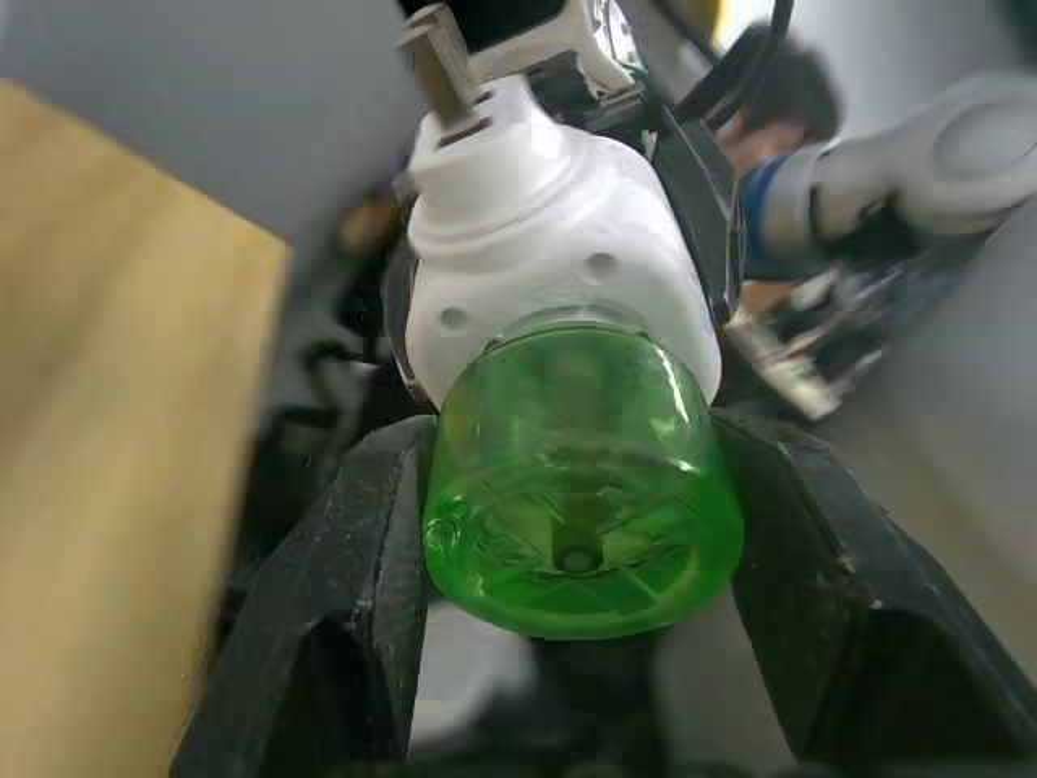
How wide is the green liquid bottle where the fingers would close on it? 38 mm
